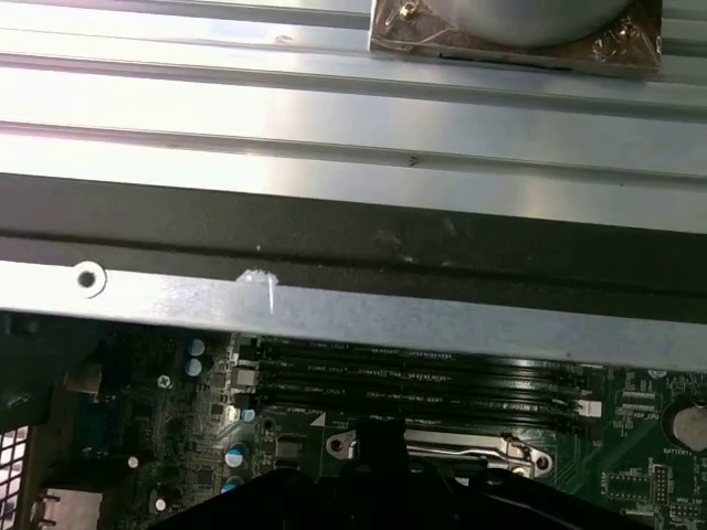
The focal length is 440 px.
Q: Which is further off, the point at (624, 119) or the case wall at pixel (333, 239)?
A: point at (624, 119)
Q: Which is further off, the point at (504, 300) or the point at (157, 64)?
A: point at (157, 64)
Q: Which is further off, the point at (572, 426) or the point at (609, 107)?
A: point at (609, 107)
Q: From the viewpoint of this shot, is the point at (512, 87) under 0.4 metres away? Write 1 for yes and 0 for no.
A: 1
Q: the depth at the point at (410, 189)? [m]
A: 0.238
